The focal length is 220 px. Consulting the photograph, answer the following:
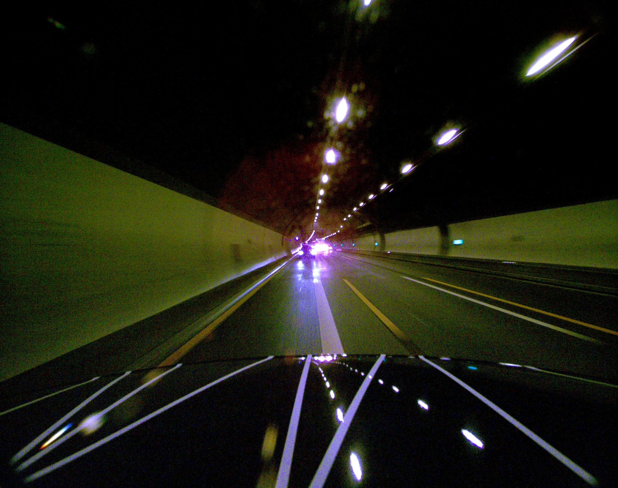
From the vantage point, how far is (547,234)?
39.2 feet

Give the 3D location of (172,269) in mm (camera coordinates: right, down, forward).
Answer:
(-3709, 633, 5840)

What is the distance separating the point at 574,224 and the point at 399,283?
9.83 meters

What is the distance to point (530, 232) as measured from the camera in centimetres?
1283

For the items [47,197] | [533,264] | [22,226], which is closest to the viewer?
[22,226]

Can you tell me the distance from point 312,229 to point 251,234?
4079 cm

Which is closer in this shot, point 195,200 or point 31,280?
point 31,280

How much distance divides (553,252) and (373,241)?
3046cm

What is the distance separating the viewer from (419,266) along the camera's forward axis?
14882 mm

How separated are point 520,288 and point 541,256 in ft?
24.4

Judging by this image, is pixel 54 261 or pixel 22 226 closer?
pixel 22 226

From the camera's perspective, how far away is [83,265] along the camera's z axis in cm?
360

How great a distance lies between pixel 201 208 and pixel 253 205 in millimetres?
5436

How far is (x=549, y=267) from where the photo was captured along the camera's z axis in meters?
11.6

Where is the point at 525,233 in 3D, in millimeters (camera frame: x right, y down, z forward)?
(13040, -796, 13138)

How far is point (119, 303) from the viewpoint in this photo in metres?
4.08

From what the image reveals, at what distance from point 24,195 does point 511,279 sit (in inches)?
500

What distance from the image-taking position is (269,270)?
14.2m

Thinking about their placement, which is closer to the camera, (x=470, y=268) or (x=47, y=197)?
(x=47, y=197)

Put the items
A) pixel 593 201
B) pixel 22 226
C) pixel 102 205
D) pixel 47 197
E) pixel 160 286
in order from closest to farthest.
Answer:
pixel 22 226
pixel 47 197
pixel 102 205
pixel 160 286
pixel 593 201

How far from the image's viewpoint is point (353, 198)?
29952mm

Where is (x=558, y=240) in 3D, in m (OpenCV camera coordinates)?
(13.07, -0.34, 11.41)

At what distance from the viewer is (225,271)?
9.12 m
